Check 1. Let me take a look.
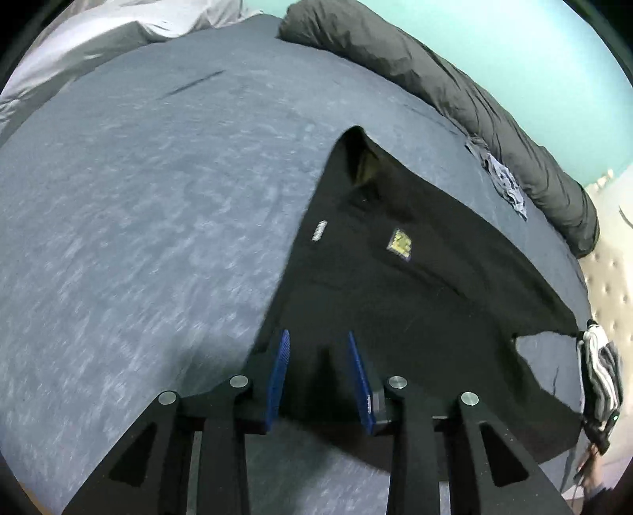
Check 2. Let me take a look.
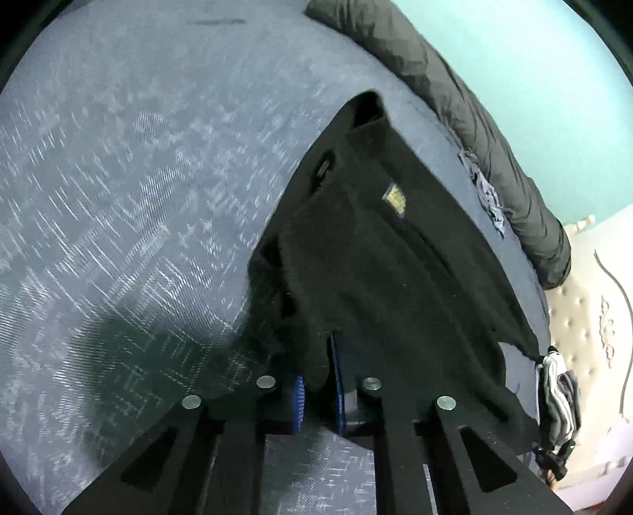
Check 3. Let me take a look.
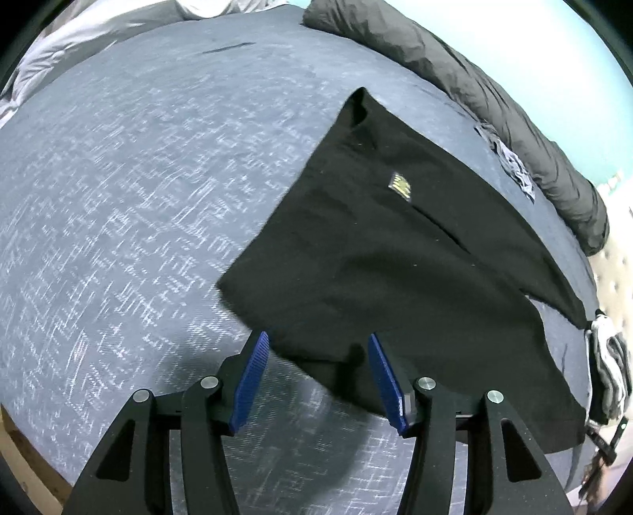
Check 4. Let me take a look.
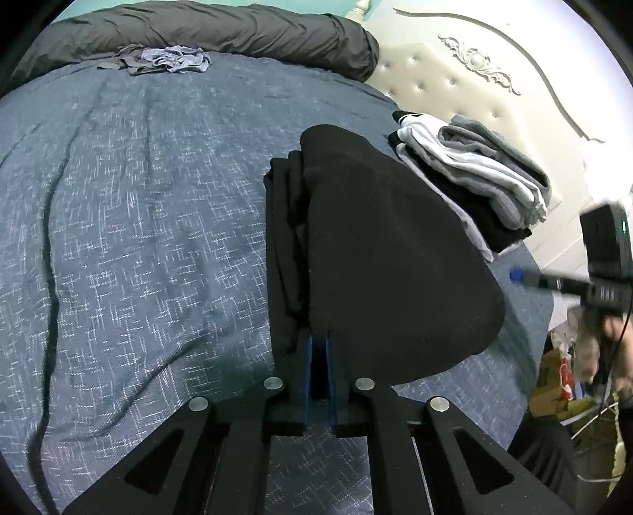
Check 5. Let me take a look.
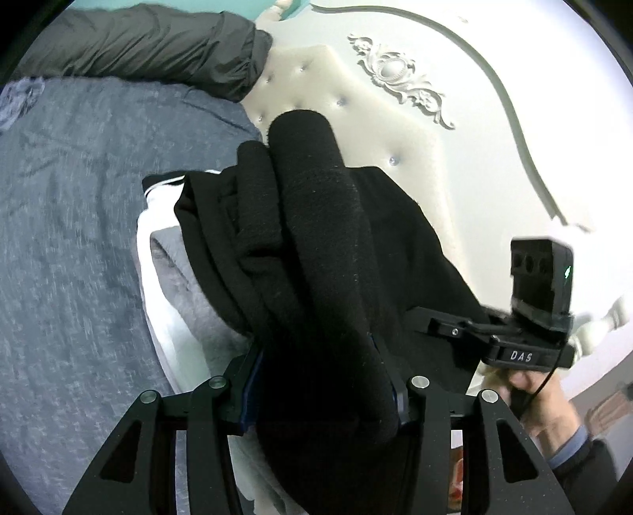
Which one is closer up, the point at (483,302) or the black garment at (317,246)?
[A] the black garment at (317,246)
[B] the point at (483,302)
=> A
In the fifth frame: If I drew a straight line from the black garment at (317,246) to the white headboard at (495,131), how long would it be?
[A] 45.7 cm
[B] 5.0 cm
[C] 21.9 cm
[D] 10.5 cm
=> A
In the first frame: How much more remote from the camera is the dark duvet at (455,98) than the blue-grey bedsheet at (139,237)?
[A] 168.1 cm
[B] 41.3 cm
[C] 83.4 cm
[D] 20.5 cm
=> B
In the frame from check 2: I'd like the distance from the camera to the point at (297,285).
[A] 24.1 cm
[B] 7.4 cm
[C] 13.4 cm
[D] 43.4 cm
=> C
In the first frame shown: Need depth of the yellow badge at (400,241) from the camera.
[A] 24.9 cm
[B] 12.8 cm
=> A
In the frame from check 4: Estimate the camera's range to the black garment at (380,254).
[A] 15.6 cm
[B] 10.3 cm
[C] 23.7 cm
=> A
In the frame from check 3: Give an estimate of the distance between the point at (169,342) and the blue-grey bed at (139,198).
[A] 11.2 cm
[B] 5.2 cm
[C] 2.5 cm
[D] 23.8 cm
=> A
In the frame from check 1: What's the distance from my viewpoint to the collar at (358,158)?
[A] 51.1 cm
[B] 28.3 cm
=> B
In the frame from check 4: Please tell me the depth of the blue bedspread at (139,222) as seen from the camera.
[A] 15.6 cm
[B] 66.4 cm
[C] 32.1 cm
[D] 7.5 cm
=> A
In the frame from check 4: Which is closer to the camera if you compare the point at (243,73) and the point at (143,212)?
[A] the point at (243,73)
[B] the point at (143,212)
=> B
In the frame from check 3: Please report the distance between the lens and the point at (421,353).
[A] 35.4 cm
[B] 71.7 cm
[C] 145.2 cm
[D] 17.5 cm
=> D
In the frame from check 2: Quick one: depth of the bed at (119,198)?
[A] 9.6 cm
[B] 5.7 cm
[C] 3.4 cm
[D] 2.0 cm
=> A
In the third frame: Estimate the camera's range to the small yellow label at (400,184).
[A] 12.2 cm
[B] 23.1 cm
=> B
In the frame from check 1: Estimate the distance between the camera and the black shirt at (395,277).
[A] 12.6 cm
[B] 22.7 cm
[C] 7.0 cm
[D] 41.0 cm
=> B
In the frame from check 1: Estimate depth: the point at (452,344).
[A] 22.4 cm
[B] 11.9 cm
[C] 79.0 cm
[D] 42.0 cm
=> A
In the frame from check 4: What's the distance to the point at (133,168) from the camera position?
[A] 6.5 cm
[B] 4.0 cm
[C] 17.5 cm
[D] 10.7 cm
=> C
